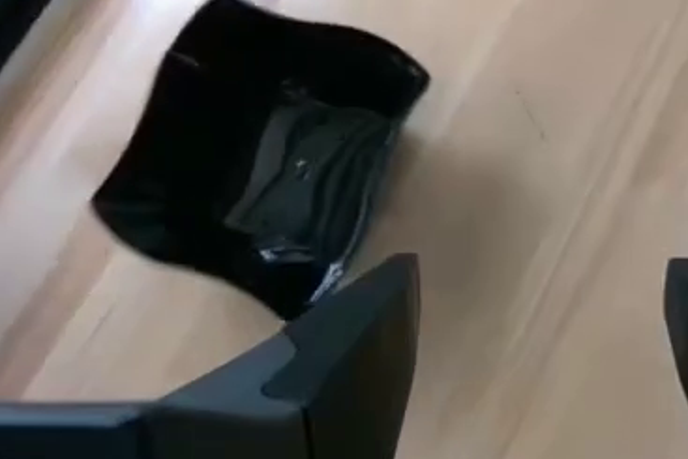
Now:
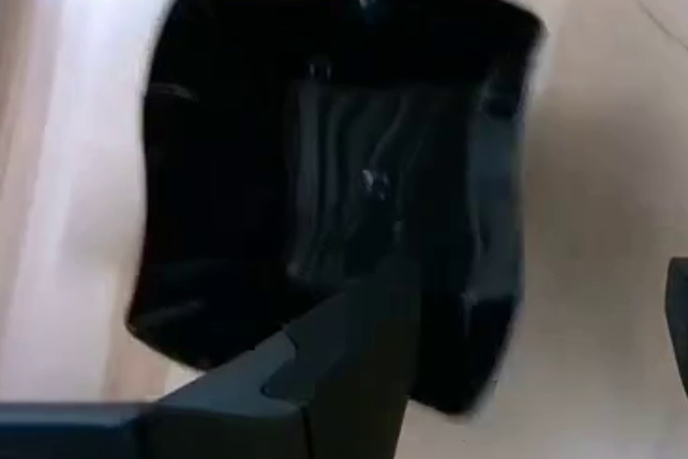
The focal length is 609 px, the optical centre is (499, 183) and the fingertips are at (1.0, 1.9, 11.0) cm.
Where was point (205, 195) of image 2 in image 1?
[182, 135]
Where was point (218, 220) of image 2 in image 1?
[184, 155]
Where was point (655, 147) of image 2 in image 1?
[505, 195]
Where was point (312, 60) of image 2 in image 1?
[290, 78]
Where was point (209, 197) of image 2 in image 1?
[184, 138]
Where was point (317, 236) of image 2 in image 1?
[250, 192]
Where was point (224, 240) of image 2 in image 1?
[183, 170]
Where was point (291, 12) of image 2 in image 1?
[280, 32]
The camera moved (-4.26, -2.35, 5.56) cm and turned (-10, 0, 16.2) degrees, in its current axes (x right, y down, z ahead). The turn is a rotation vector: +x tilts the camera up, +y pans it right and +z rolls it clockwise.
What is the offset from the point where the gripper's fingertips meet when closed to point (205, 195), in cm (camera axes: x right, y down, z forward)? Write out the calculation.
In image 1: (182, 135)
Lens distortion: small
With the camera's turn undone = (182, 135) rotated by (10, 0, -16.2) degrees = (161, 120)
Parallax in y = 120 - 195 = -75 px
Pixels from centre = 120 - 183 = -63 px
Depth = (focal length * move down - pixels from centre * move ahead) / parallax = (609 * (-2.35) - (-63) * 5.56) / (-75) = (-1431.15 - (-350.28)) / (-75) = -1080.87 / (-75) = 14.4 cm
Right of the camera = (x - centre x) * depth / focal length = (205 - 499) * 14.4 / 609 = -7.0 cm
Down from the camera = (y - centre y) * depth / focal length = (195 - 183) * 14.4 / 609 = 0.3 cm
Offset = (right, down, depth) - fingertips = (-7.0, 0.3, 14.4) - (1.0, 1.9, 11.0) = (-8.0, -1.6, 3.4) cm
Would the fingertips close on that exact spot? no
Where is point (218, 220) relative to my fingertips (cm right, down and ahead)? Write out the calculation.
In image 1: (184, 155)
Lens distortion: small
With the camera's turn undone = (184, 155) rotated by (10, 0, -16.2) degrees = (170, 139)
Parallax in y = 139 - 220 = -81 px
Pixels from centre = 139 - 183 = -44 px
Depth = (focal length * move down - pixels from centre * move ahead) / parallax = (609 * (-2.35) - (-44) * 5.56) / (-81) = (-1431.15 - (-244.64)) / (-81) = -1186.51 / (-81) = 14.6 cm
Right of the camera = (x - centre x) * depth / focal length = (218 - 499) * 14.6 / 609 = -6.7 cm
Down from the camera = (y - centre y) * depth / focal length = (220 - 183) * 14.6 / 609 = 0.9 cm
Offset = (right, down, depth) - fingertips = (-6.7, 0.9, 14.6) - (1.0, 1.9, 11.0) = (-7.7, -1.0, 3.6) cm
Would the fingertips close on that exact spot? no
